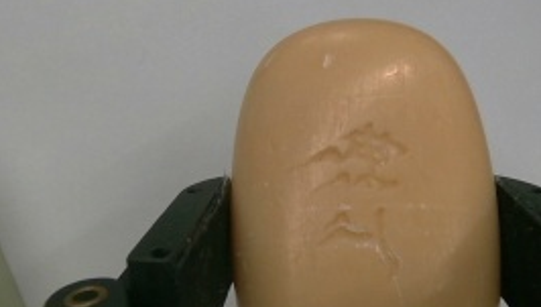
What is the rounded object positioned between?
It is between the dark gripper parts on its left and right.

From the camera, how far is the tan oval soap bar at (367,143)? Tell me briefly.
About 3.2 inches from the camera.

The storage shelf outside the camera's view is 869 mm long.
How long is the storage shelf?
The storage shelf is 869 mm long.

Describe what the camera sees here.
A smooth, rounded tan object with shallow marks pressed into its face fills much of the view. Dark gripper parts show on both sides of it, and the background is a plain pale grey surface. A bit of something pale green shows at the left edge.

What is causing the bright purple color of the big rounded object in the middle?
The big rounded object is tan, not purple.

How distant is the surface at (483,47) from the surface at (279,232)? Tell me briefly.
Close to 7.8 inches.

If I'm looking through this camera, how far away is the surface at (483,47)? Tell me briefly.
About 9.0 inches.

